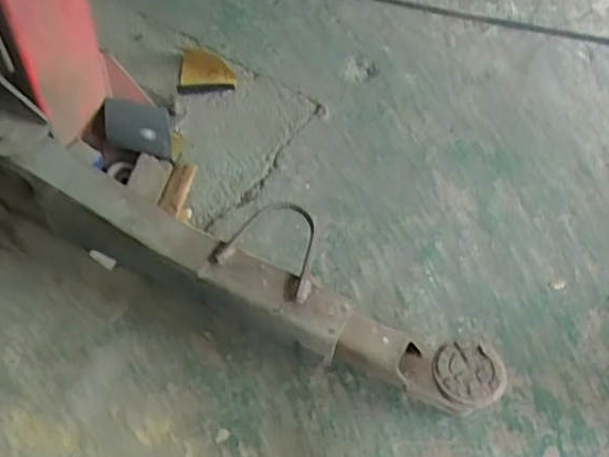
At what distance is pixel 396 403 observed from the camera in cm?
123.2

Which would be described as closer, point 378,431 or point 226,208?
point 378,431

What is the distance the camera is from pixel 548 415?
123.7 centimetres

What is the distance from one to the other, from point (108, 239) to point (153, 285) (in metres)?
0.125

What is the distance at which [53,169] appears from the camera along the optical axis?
1.266 meters

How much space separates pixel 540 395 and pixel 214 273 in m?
0.647

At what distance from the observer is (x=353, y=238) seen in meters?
1.436

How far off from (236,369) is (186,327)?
130 millimetres

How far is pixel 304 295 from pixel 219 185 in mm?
475

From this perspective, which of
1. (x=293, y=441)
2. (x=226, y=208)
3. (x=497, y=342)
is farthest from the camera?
(x=226, y=208)

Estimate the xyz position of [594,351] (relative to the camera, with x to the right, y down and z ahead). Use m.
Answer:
(0.562, 0.239, 1.316)

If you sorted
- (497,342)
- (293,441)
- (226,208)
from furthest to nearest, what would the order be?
(226,208) → (497,342) → (293,441)

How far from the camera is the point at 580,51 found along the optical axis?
5.437ft

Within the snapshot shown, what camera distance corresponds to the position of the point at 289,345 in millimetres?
1264

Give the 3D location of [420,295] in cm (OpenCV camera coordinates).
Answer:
(23.1, 13.2, 134.5)

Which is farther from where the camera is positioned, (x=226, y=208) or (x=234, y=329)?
(x=226, y=208)

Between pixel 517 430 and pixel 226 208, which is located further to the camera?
pixel 226 208

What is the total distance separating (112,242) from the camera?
1327mm

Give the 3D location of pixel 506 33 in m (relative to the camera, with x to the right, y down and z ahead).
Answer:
(0.516, -0.498, 1.736)

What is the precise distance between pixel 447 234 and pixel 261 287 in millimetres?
460

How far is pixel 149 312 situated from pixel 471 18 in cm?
118.1

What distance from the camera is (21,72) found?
4.223 feet

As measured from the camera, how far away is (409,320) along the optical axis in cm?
134.4
